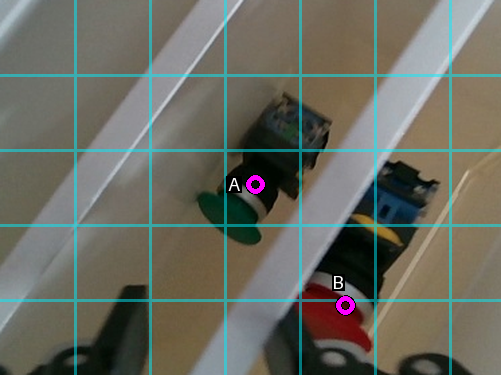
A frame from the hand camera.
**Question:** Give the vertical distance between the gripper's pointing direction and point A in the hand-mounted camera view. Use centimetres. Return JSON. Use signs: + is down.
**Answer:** {"down_cm": -1.7}

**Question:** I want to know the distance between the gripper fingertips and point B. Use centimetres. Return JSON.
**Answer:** {"value_cm": 6.4}

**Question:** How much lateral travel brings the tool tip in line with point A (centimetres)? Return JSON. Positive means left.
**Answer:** {"left_cm": -1.8}

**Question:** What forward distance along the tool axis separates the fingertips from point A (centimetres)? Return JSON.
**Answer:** {"value_cm": 11.1}

